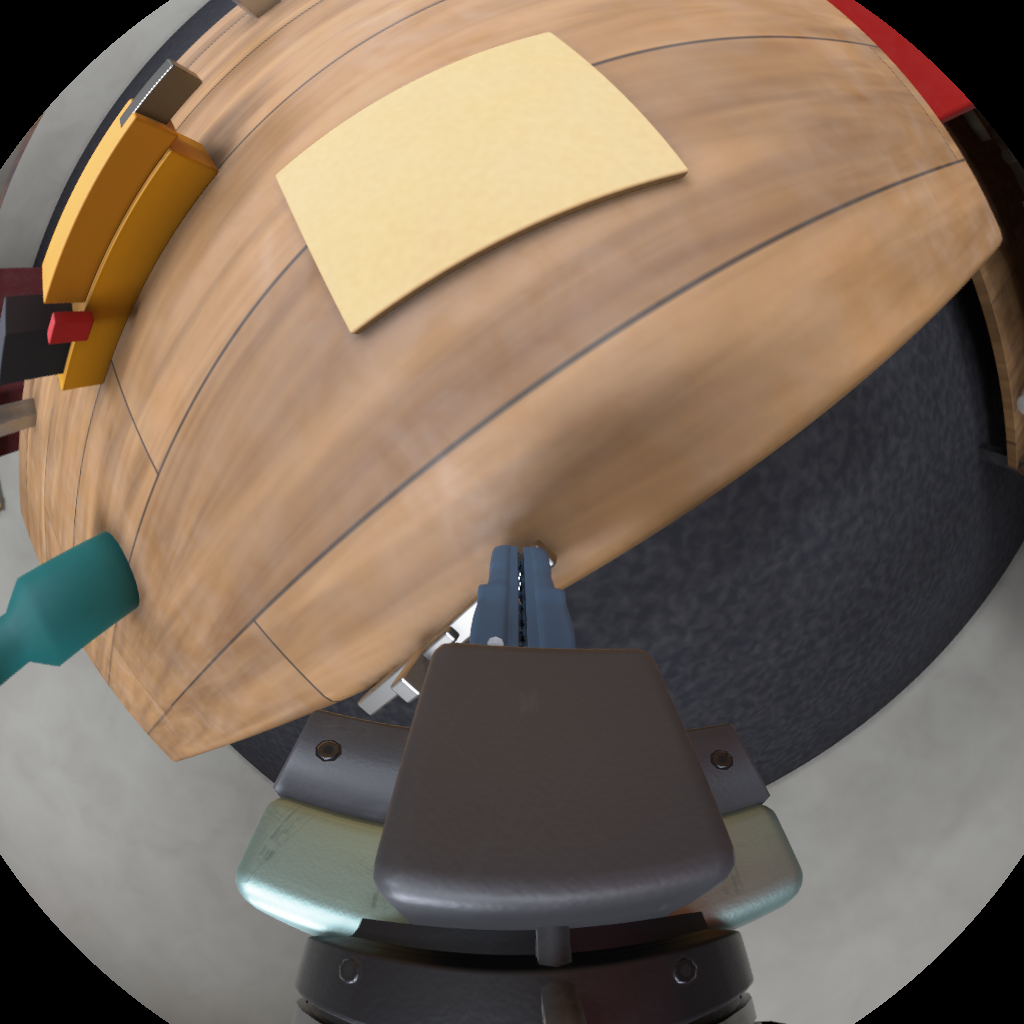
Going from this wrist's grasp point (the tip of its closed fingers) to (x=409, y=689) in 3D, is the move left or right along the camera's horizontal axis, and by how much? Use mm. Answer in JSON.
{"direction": "left", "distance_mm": 55}

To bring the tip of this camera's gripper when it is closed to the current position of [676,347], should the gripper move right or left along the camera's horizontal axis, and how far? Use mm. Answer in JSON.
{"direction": "right", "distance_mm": 70}

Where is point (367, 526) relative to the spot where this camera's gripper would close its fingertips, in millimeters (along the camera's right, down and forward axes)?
(-80, -15, 19)

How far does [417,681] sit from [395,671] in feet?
0.139

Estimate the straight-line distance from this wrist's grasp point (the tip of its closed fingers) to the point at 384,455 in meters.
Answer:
0.083

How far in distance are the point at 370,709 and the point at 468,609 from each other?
0.122 metres

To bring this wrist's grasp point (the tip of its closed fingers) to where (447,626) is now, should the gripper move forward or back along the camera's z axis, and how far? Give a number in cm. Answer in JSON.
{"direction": "forward", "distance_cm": 2.3}

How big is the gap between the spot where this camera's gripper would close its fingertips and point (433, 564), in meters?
0.049

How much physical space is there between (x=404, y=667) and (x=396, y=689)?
17 millimetres

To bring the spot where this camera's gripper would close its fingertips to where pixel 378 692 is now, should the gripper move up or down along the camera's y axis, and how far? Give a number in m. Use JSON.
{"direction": "down", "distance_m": 0.096}

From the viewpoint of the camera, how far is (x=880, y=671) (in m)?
1.025

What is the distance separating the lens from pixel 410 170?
0.387 feet

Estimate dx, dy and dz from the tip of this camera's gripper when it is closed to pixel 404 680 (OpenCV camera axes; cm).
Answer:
(-5.7, 6.1, 0.1)

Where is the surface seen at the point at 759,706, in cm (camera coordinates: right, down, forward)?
(99.2, 78.0, 111.3)

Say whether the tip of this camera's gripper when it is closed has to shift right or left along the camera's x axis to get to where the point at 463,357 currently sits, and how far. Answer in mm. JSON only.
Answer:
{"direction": "left", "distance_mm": 25}

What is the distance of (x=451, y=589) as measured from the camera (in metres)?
0.192

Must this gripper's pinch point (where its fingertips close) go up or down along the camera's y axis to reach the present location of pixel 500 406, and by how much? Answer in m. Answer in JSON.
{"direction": "up", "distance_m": 0.070}

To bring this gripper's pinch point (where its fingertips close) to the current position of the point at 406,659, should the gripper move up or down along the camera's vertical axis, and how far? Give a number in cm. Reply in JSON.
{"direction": "down", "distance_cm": 6.6}

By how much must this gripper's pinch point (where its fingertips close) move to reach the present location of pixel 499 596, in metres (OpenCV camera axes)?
(-0.007, 0.005, -0.047)

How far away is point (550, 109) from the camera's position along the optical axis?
3.96 inches
